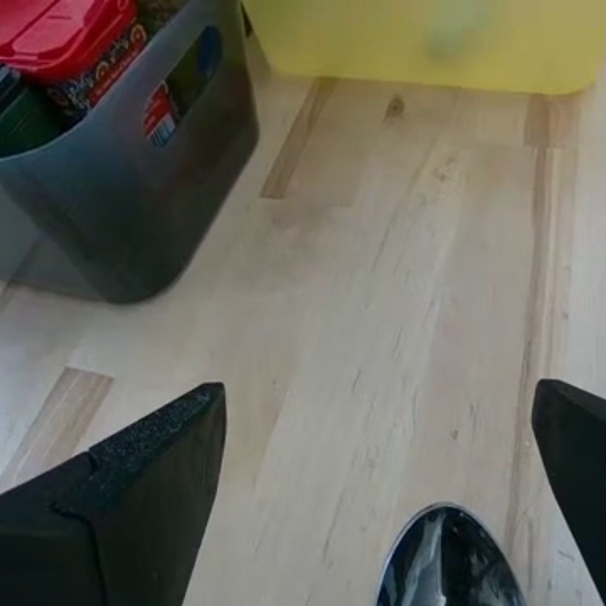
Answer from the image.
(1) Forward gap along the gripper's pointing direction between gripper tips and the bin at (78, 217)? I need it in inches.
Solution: Something like 3.2 inches.
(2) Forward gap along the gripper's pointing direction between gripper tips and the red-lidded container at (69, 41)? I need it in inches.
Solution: Something like 3.7 inches.
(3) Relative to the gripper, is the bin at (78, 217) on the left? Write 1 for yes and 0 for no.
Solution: 1
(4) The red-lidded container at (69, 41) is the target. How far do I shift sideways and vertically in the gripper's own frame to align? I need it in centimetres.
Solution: Move the gripper 9.3 centimetres left and 7.7 centimetres up.
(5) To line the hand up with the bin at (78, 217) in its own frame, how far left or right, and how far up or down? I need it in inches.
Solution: The in-plane displacement from the gripper axis to the bin at (78, 217) amounts to 3.7 inches left and 0.9 inches up.
